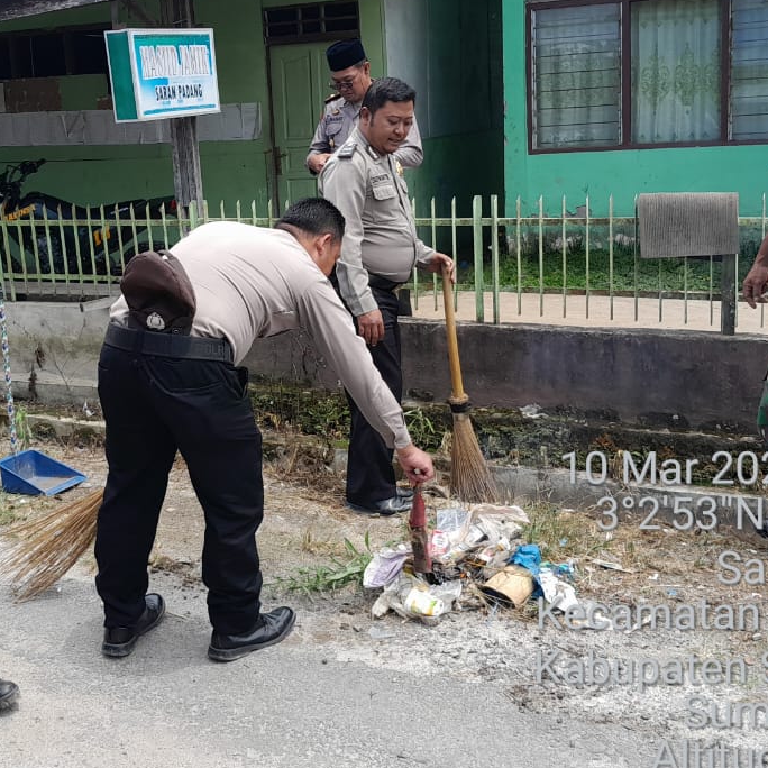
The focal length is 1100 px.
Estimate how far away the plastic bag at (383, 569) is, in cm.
406.6
